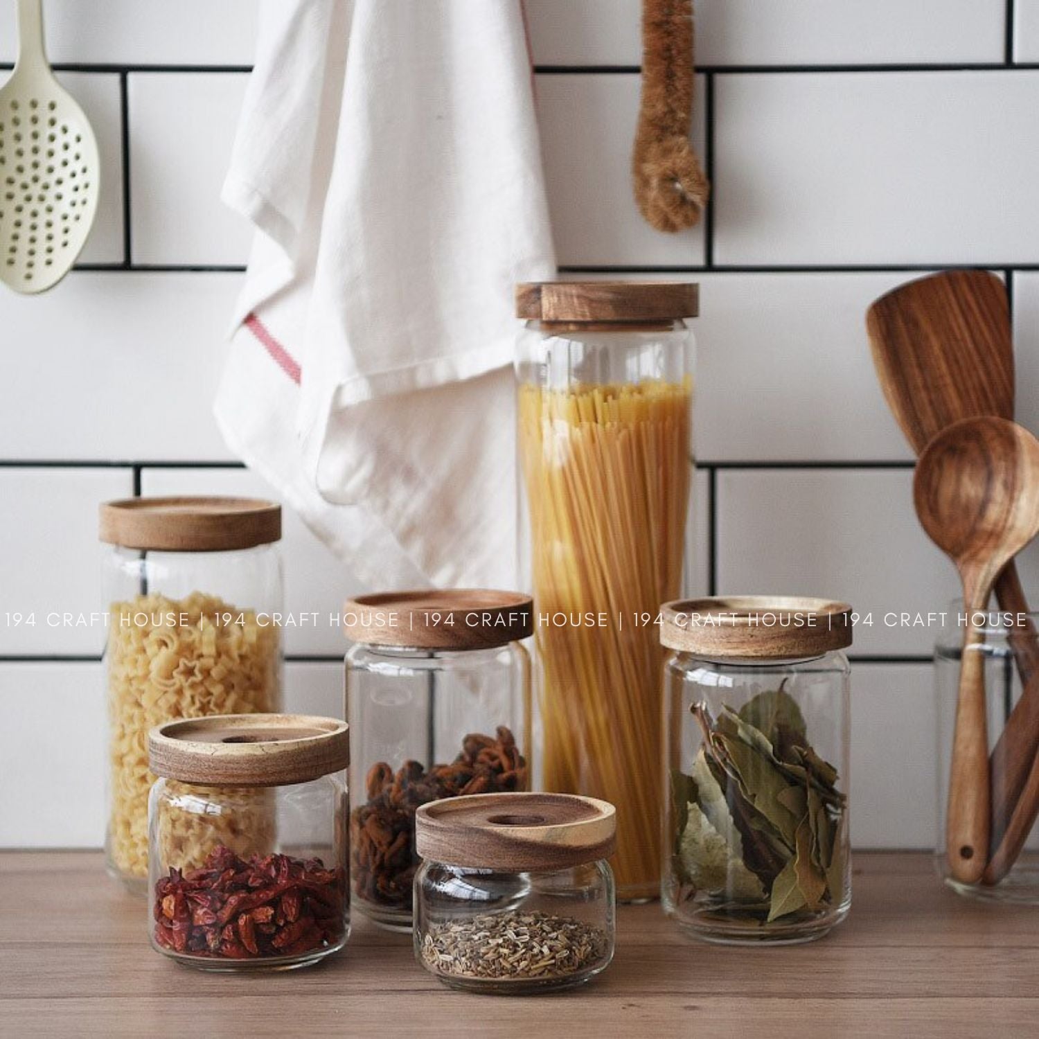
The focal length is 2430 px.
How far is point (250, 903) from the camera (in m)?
1.098
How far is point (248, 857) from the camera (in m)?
1.106
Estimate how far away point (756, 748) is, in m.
1.140
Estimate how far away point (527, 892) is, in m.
1.077
